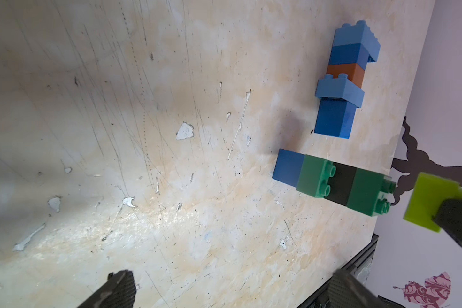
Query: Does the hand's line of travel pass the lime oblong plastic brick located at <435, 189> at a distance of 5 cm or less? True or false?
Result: False
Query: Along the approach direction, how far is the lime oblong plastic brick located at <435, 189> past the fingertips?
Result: That'd be 5.0 cm.
